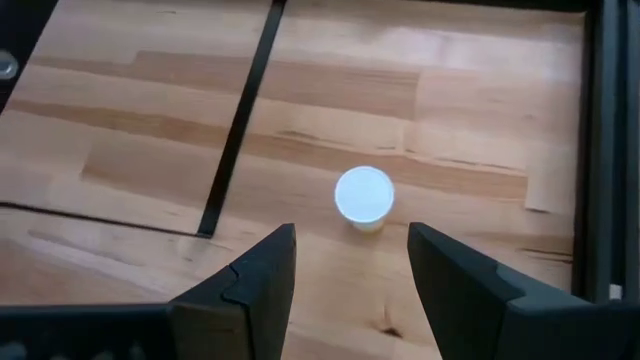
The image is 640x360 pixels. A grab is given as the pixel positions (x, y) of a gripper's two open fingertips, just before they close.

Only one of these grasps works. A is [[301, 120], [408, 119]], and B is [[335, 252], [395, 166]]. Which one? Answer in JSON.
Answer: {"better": "B", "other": "misses"}

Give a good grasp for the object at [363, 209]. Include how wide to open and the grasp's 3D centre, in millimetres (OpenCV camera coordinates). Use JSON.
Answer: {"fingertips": [[321, 210], [409, 204]], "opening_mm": 47, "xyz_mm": [20, 14, 172]}

